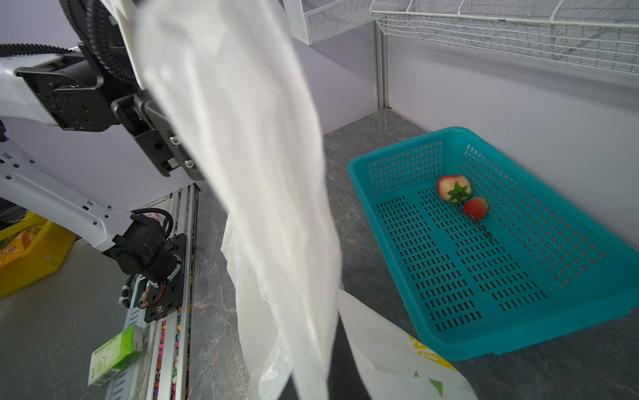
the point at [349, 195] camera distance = 0.562 m
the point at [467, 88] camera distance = 0.529 m
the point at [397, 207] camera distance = 0.498 m
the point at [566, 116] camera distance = 0.380 m
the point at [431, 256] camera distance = 0.406 m
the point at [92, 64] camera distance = 0.209 m
